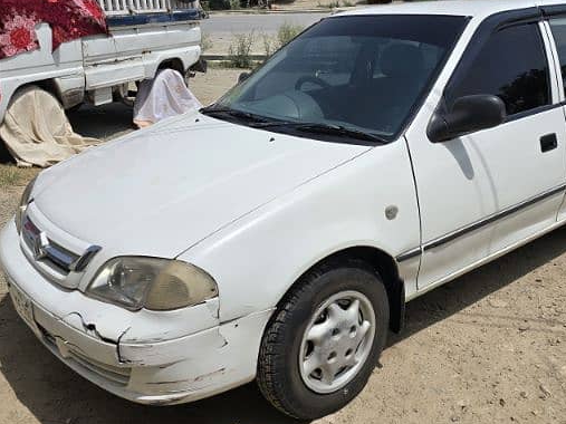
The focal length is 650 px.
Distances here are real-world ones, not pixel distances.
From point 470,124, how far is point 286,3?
39362 mm

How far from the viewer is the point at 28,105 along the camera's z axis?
21.9 feet

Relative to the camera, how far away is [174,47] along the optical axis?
28.1 ft

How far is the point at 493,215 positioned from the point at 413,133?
0.73 m

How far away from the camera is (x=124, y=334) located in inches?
94.8

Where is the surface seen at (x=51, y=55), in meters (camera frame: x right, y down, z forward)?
(-2.32, -1.59, 6.74)

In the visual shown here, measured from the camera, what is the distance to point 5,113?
255 inches

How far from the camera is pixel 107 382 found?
2.59 metres

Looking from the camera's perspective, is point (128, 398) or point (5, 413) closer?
point (128, 398)

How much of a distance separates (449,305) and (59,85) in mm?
4854

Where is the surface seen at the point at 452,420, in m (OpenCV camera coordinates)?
(0.75, 0.92, 2.88)

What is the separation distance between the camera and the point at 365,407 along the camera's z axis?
9.80 feet

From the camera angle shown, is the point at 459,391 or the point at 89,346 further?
the point at 459,391

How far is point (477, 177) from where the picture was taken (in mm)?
3220

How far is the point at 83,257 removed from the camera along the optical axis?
262 centimetres

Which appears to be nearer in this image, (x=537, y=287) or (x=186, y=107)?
(x=537, y=287)

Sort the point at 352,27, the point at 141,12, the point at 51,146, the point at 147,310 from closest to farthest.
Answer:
the point at 147,310 < the point at 352,27 < the point at 51,146 < the point at 141,12

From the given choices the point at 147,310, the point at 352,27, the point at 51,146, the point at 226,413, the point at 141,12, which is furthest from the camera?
the point at 141,12

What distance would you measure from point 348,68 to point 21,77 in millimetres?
4100

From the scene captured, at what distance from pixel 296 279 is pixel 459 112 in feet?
3.84

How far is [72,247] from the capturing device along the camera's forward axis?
8.87 feet

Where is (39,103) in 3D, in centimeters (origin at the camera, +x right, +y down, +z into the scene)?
(-243, -110, 673)

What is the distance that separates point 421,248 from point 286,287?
2.70 ft
